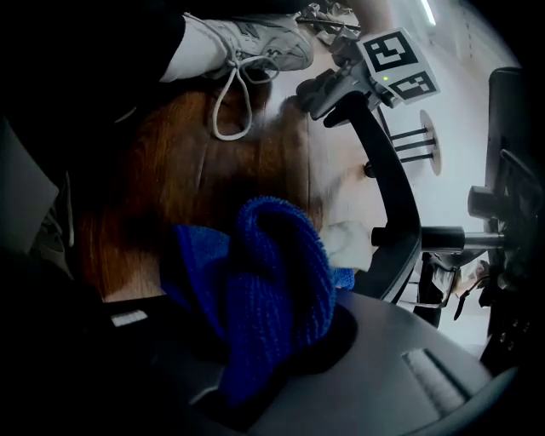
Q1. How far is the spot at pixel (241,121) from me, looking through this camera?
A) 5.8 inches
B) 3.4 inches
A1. A

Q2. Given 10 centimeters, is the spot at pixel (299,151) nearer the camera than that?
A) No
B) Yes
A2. A

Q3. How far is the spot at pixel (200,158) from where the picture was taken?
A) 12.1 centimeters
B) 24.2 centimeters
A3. A

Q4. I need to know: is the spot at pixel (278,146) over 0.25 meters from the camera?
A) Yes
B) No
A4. B

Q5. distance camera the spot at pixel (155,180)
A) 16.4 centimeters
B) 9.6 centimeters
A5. B

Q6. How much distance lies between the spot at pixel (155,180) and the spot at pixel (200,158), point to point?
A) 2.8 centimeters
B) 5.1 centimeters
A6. B

